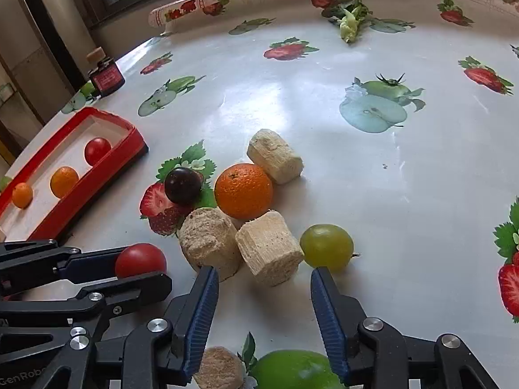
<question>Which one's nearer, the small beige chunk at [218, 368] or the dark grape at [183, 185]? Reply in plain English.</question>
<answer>Comparing the small beige chunk at [218, 368] with the dark grape at [183, 185], the nearer to the camera is the small beige chunk.</answer>
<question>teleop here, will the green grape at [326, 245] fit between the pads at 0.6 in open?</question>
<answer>No.</answer>
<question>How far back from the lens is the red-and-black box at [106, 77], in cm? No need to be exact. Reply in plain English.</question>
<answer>The distance between the lens and the red-and-black box at [106, 77] is 40 cm.</answer>
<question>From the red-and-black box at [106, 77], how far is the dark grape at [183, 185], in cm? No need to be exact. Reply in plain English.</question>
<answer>The vector from the red-and-black box at [106, 77] to the dark grape at [183, 185] has a length of 38 cm.</answer>
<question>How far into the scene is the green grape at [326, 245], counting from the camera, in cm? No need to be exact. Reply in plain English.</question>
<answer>The green grape at [326, 245] is at a depth of 13 cm.</answer>
